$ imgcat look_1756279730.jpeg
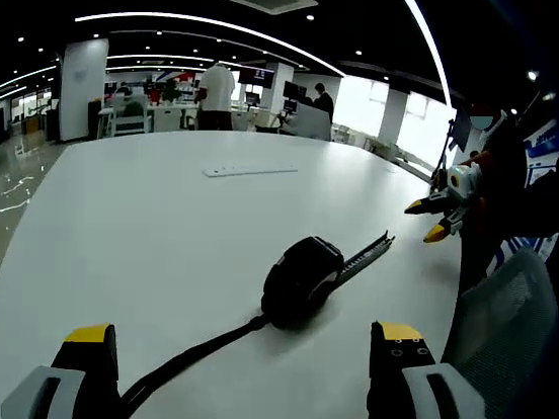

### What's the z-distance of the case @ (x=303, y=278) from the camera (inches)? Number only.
7.1

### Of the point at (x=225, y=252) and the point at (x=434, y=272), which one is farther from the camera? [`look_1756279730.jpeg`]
point at (x=434, y=272)

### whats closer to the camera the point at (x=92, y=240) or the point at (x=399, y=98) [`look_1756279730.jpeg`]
point at (x=92, y=240)

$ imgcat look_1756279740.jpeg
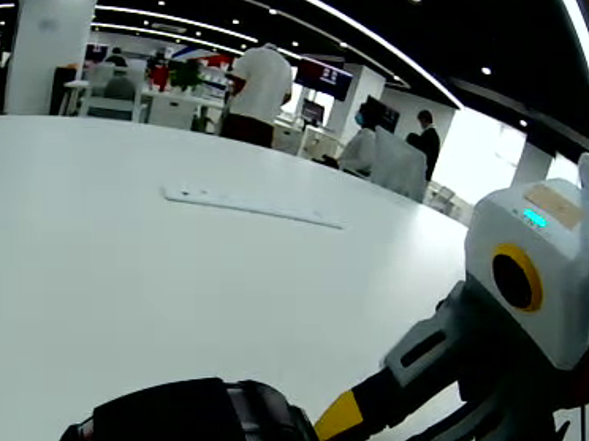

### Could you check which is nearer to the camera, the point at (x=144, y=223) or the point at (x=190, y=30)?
point at (x=144, y=223)

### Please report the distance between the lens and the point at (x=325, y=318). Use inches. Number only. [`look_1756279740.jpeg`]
11.6

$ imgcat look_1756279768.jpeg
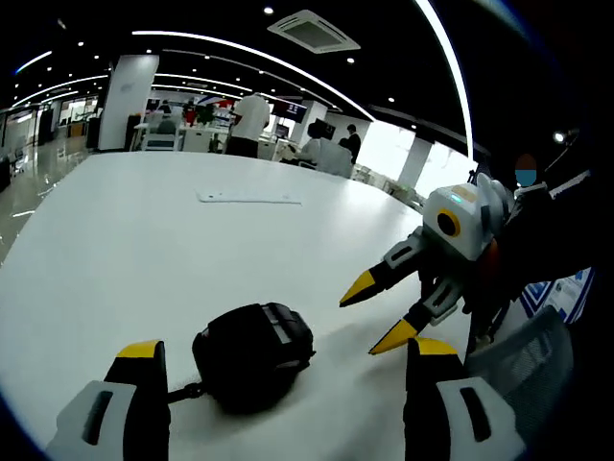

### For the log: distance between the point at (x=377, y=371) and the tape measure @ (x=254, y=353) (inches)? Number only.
6.8

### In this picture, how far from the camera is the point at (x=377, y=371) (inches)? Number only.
7.6

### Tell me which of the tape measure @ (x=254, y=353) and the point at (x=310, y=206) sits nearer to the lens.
tape measure @ (x=254, y=353)

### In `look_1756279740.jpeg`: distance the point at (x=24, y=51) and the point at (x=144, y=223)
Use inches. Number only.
222.9

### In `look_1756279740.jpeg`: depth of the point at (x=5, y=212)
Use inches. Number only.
9.6

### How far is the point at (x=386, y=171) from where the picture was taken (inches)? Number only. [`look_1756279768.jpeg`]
212.3

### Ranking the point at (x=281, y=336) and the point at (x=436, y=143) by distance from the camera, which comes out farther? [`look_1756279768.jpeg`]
point at (x=436, y=143)

